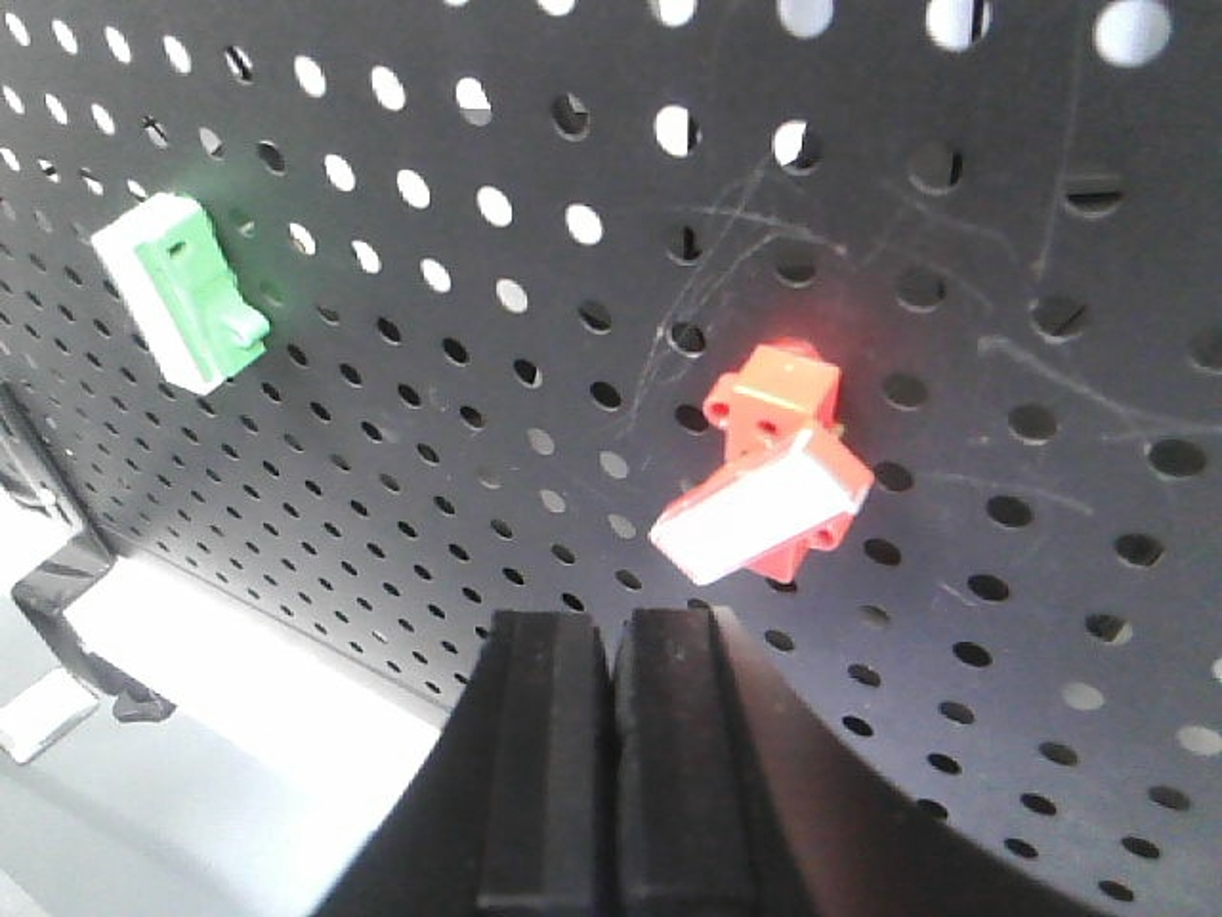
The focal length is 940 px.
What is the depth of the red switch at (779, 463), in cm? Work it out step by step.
Actual size: about 3.3 cm
Endpoints: (736, 568), (822, 360)
Size in pixels = sqrt((822 - 736)^2 + (568 - 360)^2) = 225 px
Distance from the camera = focal length * actual size / size in pixels = 940 * 3.3 / 225 = 13.8 cm
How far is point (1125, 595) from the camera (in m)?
0.139
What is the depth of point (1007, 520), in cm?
14.3
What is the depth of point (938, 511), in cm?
14.8
